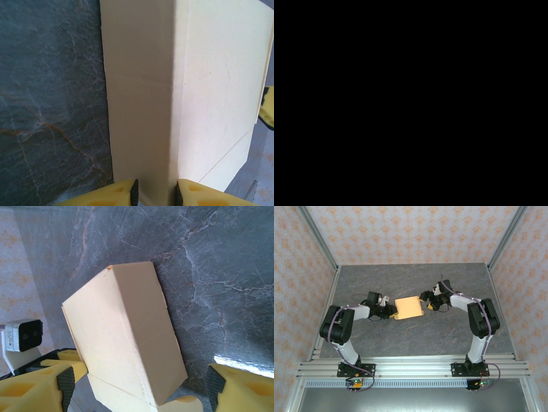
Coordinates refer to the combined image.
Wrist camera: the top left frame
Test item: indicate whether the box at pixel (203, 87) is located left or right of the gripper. right
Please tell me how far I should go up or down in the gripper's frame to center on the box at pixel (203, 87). up: 0.044 metres
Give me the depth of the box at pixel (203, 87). 0.094 metres
